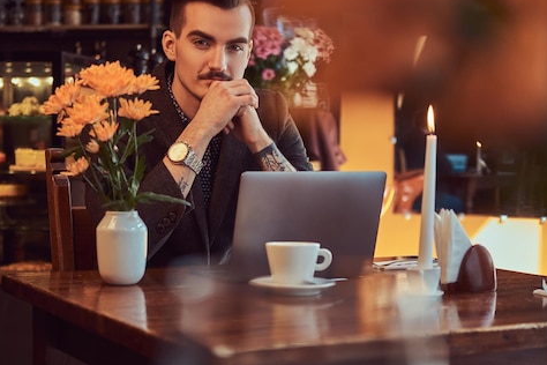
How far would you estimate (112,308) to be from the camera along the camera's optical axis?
1324 millimetres

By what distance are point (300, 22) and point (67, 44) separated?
5.27 meters

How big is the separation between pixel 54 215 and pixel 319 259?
2.07 feet

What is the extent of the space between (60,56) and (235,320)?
8.78 feet

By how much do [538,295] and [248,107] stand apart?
3.00 feet

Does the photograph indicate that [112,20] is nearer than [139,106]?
No

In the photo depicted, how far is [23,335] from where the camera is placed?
11.5ft

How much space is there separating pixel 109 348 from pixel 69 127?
39cm

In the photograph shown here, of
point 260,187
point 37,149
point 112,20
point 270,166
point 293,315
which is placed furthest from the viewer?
point 112,20

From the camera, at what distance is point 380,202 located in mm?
1673

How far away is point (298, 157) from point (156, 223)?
622mm

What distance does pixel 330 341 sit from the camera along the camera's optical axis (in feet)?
3.43

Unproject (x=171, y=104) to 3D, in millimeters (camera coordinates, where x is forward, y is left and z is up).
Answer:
(2315, 243, 186)

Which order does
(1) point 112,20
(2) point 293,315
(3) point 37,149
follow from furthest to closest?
1. (1) point 112,20
2. (3) point 37,149
3. (2) point 293,315

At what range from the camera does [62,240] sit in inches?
80.7

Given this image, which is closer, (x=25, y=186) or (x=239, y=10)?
(x=239, y=10)

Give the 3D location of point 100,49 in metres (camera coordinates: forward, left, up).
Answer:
(5.10, 0.91, 0.70)

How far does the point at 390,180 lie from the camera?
4652 millimetres

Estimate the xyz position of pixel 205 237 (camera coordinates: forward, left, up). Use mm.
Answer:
(2174, 151, -123)

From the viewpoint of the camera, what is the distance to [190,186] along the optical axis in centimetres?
208

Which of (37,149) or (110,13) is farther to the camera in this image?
(110,13)

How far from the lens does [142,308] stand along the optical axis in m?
1.33

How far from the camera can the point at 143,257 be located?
163 cm
